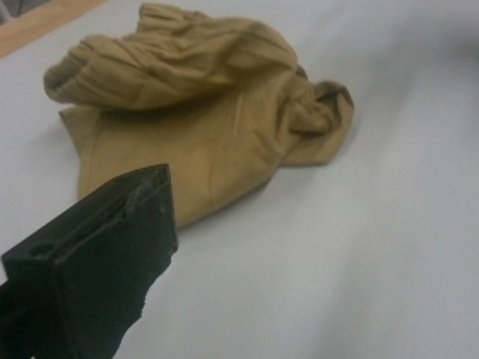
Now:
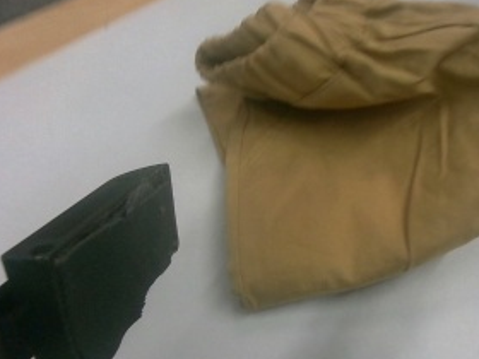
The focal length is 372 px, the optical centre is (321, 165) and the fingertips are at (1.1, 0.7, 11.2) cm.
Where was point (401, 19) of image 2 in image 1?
[194, 34]
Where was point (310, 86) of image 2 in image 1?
[132, 92]
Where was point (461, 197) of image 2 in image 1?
[240, 149]
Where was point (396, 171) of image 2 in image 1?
[209, 143]
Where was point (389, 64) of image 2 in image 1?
[184, 66]
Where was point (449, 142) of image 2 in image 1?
[240, 115]
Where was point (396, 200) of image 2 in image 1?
[207, 162]
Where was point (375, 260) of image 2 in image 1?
[189, 204]
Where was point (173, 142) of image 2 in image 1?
[41, 156]
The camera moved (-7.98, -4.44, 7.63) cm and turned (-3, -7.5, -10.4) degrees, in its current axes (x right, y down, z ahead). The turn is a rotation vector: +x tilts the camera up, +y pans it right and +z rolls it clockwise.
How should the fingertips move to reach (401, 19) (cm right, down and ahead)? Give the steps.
Same point in image 1: (194, 34)
Lens distortion: small
Corrected for the turn = (194, 34) rotated by (3, 7.5, 10.4) degrees = (271, 0)
Disparity in x = 271 − 401 = -130 px
Pixels from centre = 271 − 321 = -50 px
Depth = (focal length × move right − pixels from centre × move ahead) / disparity = (372 × (-7.98) − (-50) × 7.63) / (-130) = (-2968.56 − (-381.5)) / (-130) = -2587.06 / (-130) = 19.9 cm
Right of the camera = (x − centre x) × depth / focal length = (401 − 321) × 19.9 / 372 = 4.3 cm
Down from the camera = (y − centre y) × depth / focal length = (19 − 165) × 19.9 / 372 = -7.8 cm
From the fingertips = (right, down, depth) − fingertips = (4.3, -7.8, 19.9) − (1.1, 0.7, 11.2) = (3.2, -8.5, 8.7) cm
Between the fingers? no
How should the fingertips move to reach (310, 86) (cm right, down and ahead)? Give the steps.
Same point in image 1: (132, 92)
Lens distortion: small
Corrected for the turn = (132, 92) rotated by (3, 7.5, 10.4) degrees = (204, 49)
Disparity in x = 204 − 310 = -106 px
Pixels from centre = 204 − 321 = -117 px
Depth = (focal length × move right − pixels from centre × move ahead) / disparity = (372 × (-7.98) − (-117) × 7.63) / (-106) = (-2968.56 − (-892.71)) / (-106) = -2075.85 / (-106) = 19.6 cm
Right of the camera = (x − centre x) × depth / focal length = (310 − 321) × 19.6 / 372 = -0.6 cm
Down from the camera = (y − centre y) × depth / focal length = (86 − 165) × 19.6 / 372 = -4.2 cm
From the fingertips = (right, down, depth) − fingertips = (-0.6, -4.2, 19.6) − (1.1, 0.7, 11.2) = (-1.7, -4.9, 8.4) cm
Between the fingers? no
